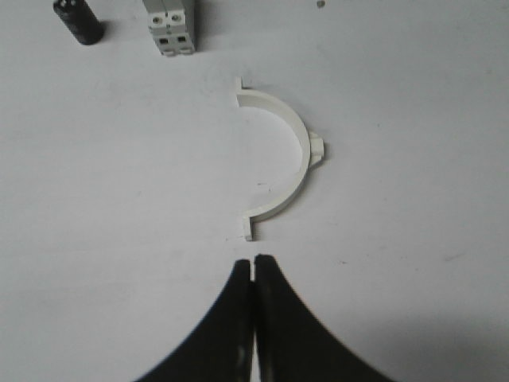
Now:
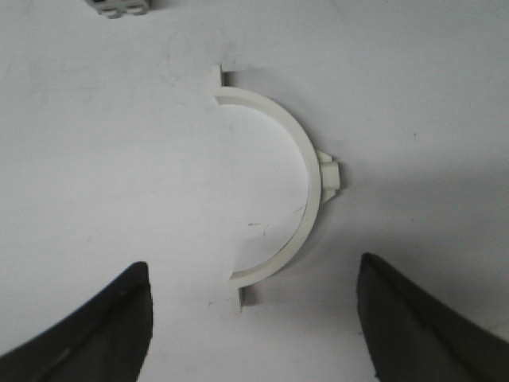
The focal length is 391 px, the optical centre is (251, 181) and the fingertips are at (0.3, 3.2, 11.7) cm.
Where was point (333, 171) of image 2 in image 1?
[319, 141]
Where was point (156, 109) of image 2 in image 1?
[194, 110]
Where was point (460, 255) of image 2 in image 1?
[418, 205]
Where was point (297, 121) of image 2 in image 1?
[294, 110]
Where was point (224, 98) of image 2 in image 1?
[244, 97]
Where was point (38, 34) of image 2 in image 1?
[119, 65]
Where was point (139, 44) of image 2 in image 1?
[186, 72]
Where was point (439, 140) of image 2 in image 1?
[397, 129]
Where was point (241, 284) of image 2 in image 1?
[250, 214]
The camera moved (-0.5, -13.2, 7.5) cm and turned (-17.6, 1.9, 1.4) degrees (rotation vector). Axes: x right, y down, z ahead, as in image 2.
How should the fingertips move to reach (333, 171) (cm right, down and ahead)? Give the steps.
In image 1: (319, 141)
Lens distortion: small
Corrected for the turn = (319, 141) rotated by (17.6, -1.9, -1.4) degrees = (308, 10)
Shift in y = 10 − 171 = -161 px
Pixels from centre = 10 − 181 = -171 px
Depth = (focal length × move down − pixels from centre × move ahead) ÷ shift = (391 × (-13.2) − (-171) × 7.5) ÷ (-161) = (-5161.2 − (-1282.5)) ÷ (-161) = -3878.7 ÷ (-161) = 24.1 cm
Right of the camera = (x − centre x) × depth ÷ focal length = (333 − 251) × 24.1 ÷ 391 = 5.1 cm
Down from the camera = (y − centre y) × depth ÷ focal length = (171 − 181) × 24.1 ÷ 391 = -0.6 cm
Offset = (right, down, depth) − fingertips = (5.1, -0.6, 24.1) − (0.3, 3.2, 11.7) = (4.8, -3.8, 12.4) cm
Between the fingers? no
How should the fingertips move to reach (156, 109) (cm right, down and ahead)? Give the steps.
In image 1: (194, 110)
Lens distortion: small
Corrected for the turn = (194, 110) rotated by (17.6, -1.9, -1.4) degrees = (170, -25)
Shift in y = -25 − 109 = -134 px
Pixels from centre = -25 − 181 = -206 px
Depth = (focal length × move down − pixels from centre × move ahead) ÷ shift = (391 × (-13.2) − (-206) × 7.5) ÷ (-134) = (-5161.2 − (-1545)) ÷ (-134) = -3616.2 ÷ (-134) = 27.0 cm
Right of the camera = (x − centre x) × depth ÷ focal length = (156 − 251) × 27.0 ÷ 391 = -6.6 cm
Down from the camera = (y − centre y) × depth ÷ focal length = (109 − 181) × 27.0 ÷ 391 = -5.0 cm
Offset = (right, down, depth) − fingertips = (-6.6, -5.0, 27.0) − (0.3, 3.2, 11.7) = (-6.9, -8.2, 15.3) cm
Between the fingers? no
